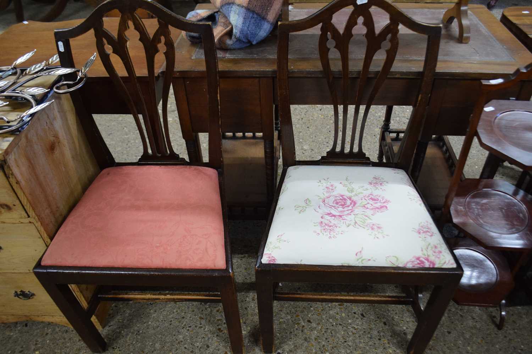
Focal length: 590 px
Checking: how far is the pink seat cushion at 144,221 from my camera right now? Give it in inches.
Roughly 60.2 inches
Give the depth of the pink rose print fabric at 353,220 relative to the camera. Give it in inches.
Roughly 59.6 inches
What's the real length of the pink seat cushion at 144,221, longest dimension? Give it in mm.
Roughly 434 millimetres
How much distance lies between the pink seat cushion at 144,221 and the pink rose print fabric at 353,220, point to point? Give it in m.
Roughly 0.538 metres
